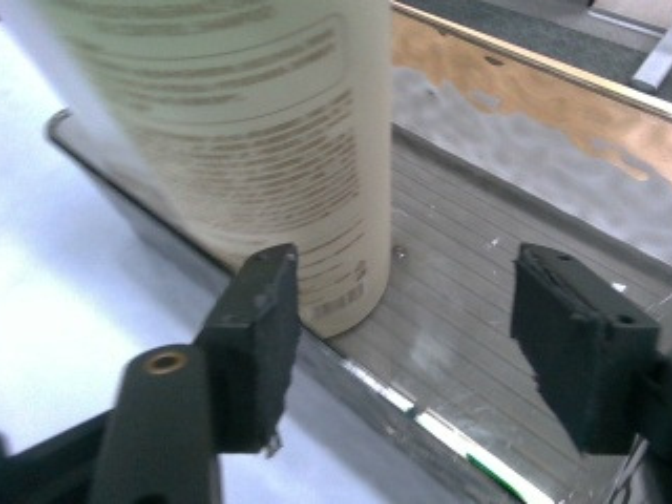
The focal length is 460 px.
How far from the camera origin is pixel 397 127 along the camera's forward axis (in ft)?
0.918

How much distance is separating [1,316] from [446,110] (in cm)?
25.3

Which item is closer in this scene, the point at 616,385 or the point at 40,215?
the point at 616,385

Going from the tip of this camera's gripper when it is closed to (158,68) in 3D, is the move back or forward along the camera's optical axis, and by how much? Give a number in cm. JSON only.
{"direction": "back", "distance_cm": 2.5}

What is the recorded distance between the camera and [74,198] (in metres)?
0.278

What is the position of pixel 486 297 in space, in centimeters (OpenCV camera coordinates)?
(7.2, 2.2, 21.5)

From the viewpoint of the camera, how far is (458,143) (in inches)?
10.05

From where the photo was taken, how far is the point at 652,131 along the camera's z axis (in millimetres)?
176

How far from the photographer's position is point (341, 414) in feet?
0.643

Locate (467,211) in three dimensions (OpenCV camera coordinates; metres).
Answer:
(0.071, -0.022, 0.242)

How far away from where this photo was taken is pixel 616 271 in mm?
214

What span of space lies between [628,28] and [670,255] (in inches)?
57.45

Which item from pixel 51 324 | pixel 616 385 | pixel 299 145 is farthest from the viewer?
pixel 51 324

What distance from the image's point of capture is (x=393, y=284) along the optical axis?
224 mm

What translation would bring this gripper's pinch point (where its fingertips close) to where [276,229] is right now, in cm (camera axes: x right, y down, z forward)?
(-3.3, -1.3, 2.0)

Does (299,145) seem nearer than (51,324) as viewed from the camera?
Yes

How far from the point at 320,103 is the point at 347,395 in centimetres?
11.0

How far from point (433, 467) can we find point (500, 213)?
137 millimetres

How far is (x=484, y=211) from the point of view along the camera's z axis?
241 millimetres

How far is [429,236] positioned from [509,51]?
3.70 inches

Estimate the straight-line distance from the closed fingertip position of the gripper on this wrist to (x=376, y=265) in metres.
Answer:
0.073

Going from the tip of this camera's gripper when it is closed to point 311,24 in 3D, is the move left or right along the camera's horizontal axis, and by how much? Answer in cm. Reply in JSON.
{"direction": "left", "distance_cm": 2.1}

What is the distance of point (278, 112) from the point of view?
3.87 inches

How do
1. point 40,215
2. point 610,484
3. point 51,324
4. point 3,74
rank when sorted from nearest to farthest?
point 610,484
point 51,324
point 40,215
point 3,74

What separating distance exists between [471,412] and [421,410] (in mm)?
21

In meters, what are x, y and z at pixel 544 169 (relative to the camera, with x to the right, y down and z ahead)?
(0.107, -0.042, 0.226)

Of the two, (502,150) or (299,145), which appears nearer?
(299,145)
